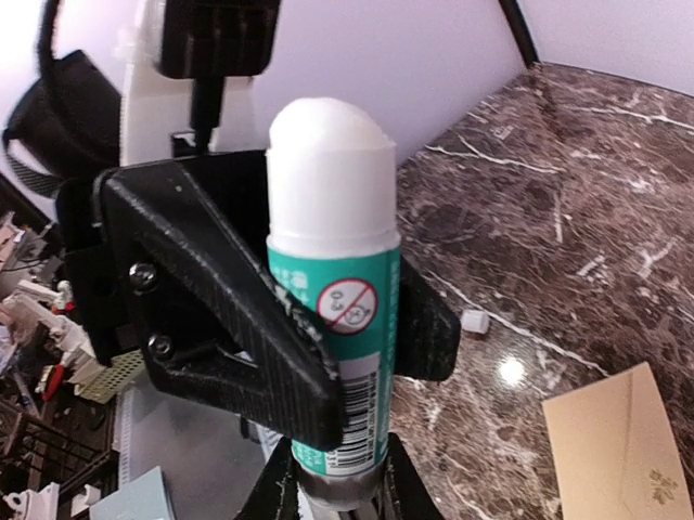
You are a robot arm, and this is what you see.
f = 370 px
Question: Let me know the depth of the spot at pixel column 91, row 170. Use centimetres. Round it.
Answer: 14 cm

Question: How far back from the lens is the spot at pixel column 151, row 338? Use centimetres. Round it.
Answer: 9 cm

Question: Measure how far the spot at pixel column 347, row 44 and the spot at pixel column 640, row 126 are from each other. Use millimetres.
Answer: 505 mm

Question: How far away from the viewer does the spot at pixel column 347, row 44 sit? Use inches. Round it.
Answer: 23 in

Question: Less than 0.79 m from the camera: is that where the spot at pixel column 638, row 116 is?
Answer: yes

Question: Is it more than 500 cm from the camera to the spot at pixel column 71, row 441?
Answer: no

